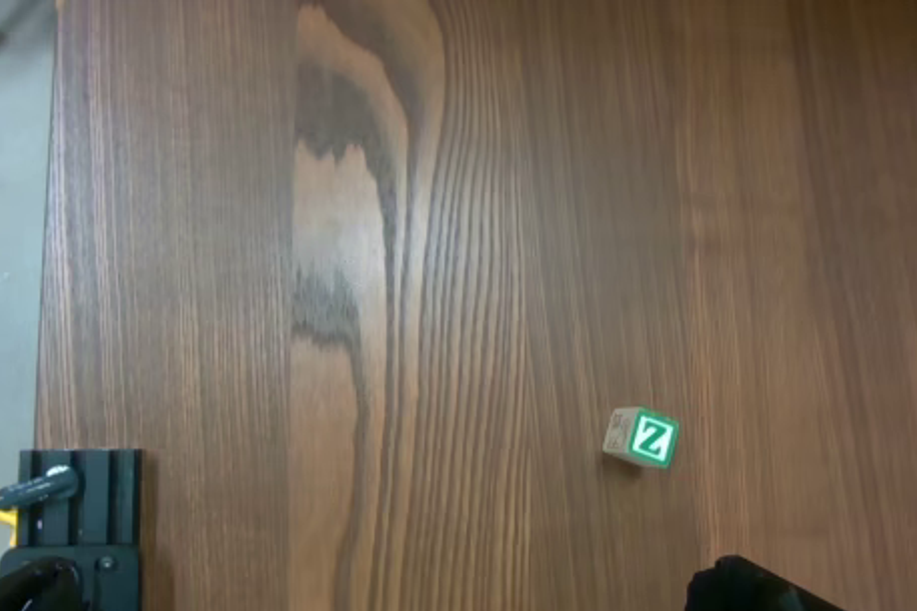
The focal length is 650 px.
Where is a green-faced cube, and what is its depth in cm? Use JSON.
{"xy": [641, 437], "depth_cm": 39.8}
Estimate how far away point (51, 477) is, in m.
0.344
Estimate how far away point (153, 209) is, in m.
0.393
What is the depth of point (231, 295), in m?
0.395
